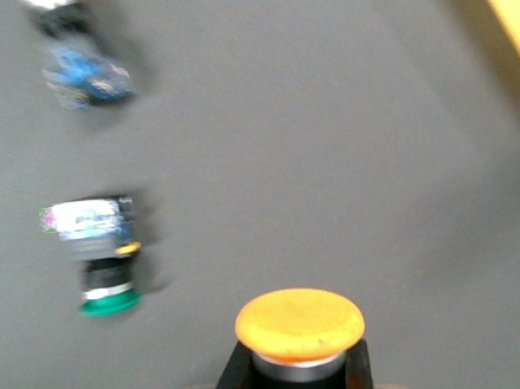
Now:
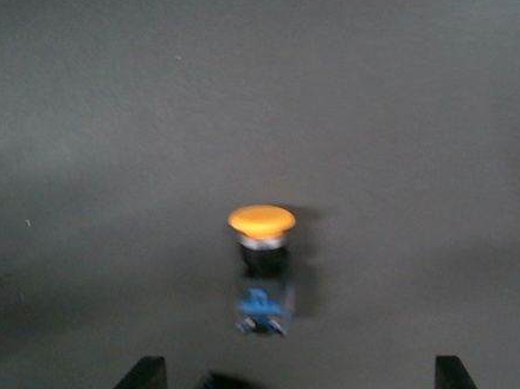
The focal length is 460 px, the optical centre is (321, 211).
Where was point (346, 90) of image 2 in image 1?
out of view
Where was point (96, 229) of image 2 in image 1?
out of view
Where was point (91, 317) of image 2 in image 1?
out of view
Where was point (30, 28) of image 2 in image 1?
out of view
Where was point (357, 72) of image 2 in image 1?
out of view
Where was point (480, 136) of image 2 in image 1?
out of view
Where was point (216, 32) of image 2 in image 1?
out of view
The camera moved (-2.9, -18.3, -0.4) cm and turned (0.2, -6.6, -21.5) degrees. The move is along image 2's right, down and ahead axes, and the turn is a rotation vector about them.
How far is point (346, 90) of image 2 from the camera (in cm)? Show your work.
Match in image 1: out of view, so can't triangulate
Depth by eye ≈ 29.1 cm
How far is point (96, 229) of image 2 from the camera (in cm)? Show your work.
Match in image 1: out of view, so can't triangulate
Depth by eye ≈ 32.8 cm
